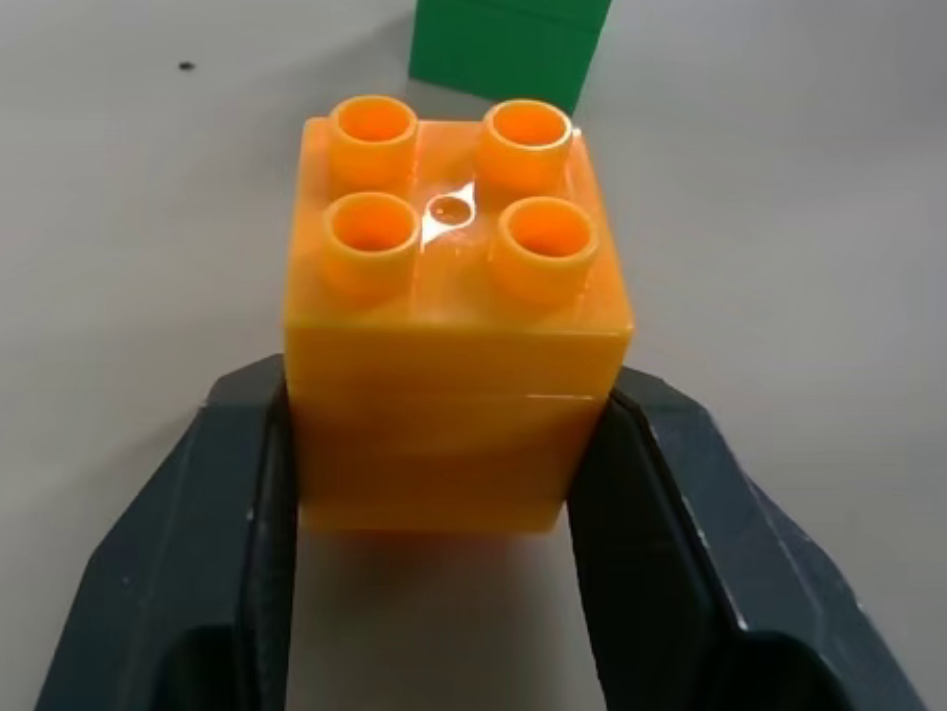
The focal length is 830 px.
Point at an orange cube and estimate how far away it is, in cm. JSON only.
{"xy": [458, 316], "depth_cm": 7.6}
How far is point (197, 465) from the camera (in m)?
0.07
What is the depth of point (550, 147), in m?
0.08
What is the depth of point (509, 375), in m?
0.08
